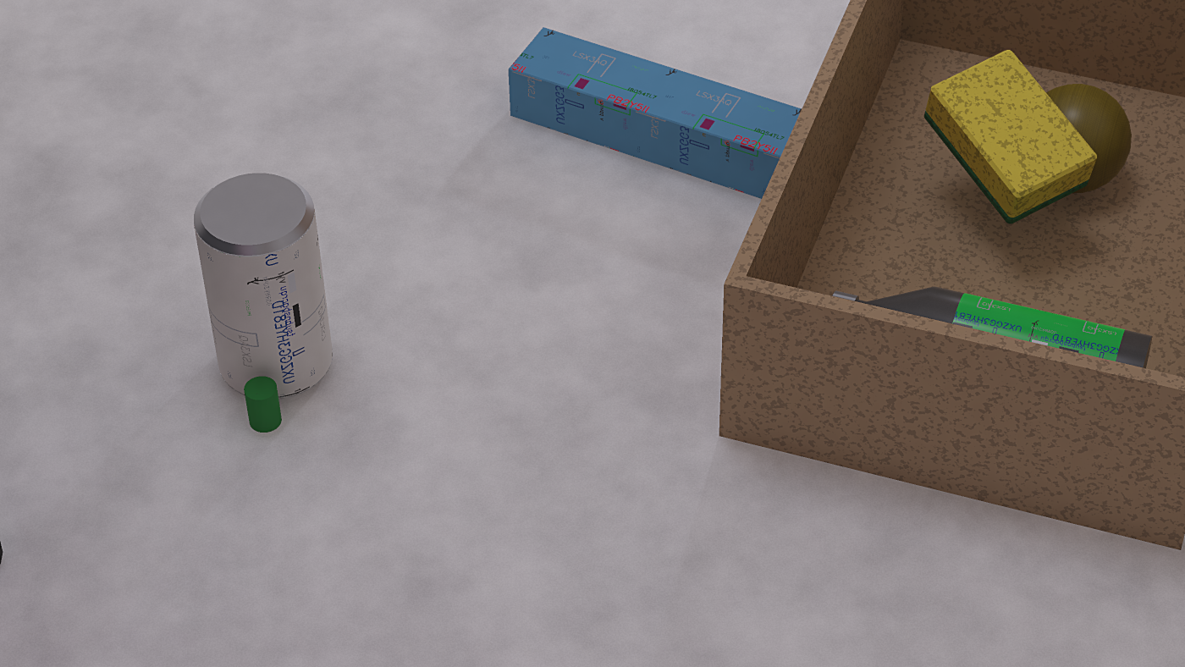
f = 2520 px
The can near <264, 282> lies at roughly 1.37 metres from the camera.
In the real scene, the sponge near <1010, 136> and the box near <650, 111> are separated by 0.22 metres, point to point.
The depth of the box near <650, 111> is 1.56 metres.
Looking through the camera, pixel <582, 397> is about 1.44 metres away.
Relative to the camera, pixel <195, 606> sits at a depth of 1.34 metres.
From the viewpoint of this photo, the cap near <262, 404> is 1.41 metres away.
